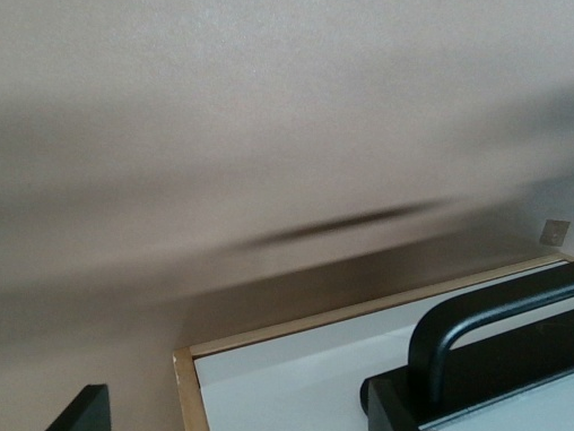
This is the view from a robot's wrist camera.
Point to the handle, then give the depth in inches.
513,295, 7.8in
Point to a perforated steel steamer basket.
This photo doesn't show any perforated steel steamer basket.
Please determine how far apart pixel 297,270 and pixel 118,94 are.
about 6.4in
